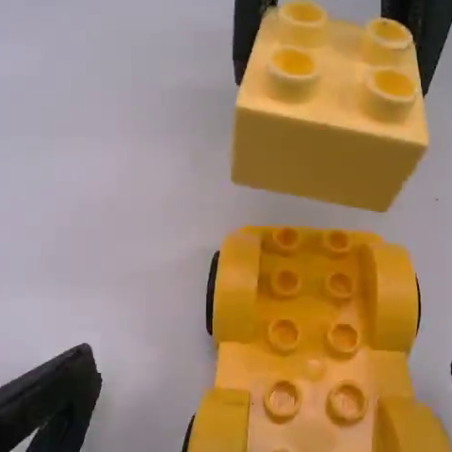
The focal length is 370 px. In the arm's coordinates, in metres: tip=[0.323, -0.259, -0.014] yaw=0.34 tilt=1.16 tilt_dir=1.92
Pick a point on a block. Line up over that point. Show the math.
Block: pixel (328, 118)
Going straight down, the gripper lands at: (276, 363)
Error right in the picture: about 0.010 m
Error up in the picture: about 0.018 m
Picture right, in the arm's axes = (cos(yaw), sin(yaw)) = (cos(0.34), sin(0.34)) = (0.943, 0.333)
Picture up, in the arm's axes = (-sin(yaw), cos(yaw)) = (-0.333, 0.943)
Move = error right * picture right + error up * picture up = 0.010 * (0.943, 0.333) + 0.018 * (-0.333, 0.943) = (0.003, 0.020) m
Goal = tip + move = (0.323, -0.259) + (0.003, 0.020) = (0.326, -0.239) m
Distance to move = sqrt(0.003^2 + 0.020^2) = 0.02022 m
Lined up to begin with (within 0.02 m)? 0.02022 >= 0.02, so no
